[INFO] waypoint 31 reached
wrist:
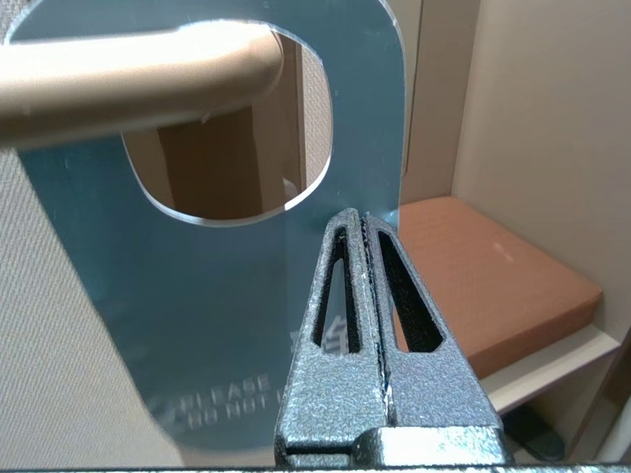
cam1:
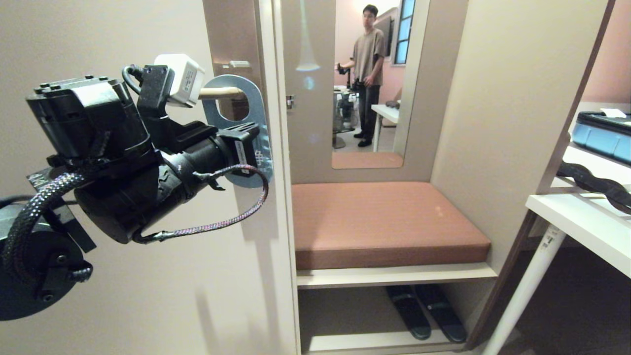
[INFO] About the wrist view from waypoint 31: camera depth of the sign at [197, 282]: 12 centimeters.
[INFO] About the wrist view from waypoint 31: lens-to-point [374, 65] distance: 10 centimeters.
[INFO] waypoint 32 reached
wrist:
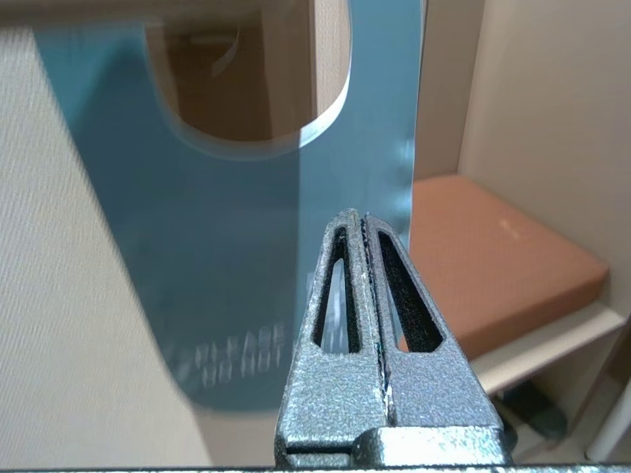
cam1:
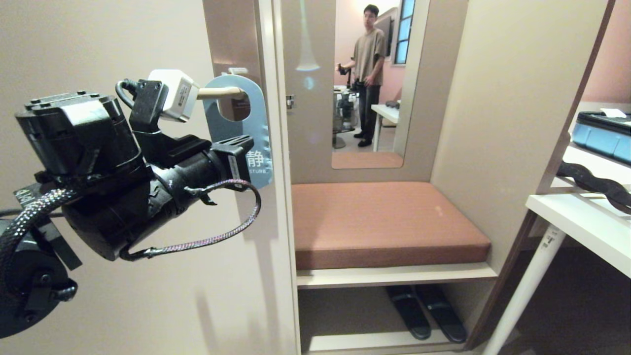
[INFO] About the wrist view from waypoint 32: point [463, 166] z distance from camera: 104 centimeters.
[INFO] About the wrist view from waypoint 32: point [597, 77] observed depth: 70 centimeters.
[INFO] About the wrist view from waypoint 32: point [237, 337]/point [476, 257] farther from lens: Point [476, 257].
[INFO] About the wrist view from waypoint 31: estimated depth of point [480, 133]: 93 centimeters.
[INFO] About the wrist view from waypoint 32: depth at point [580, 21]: 70 centimeters.
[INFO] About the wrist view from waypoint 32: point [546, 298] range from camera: 70 centimeters.
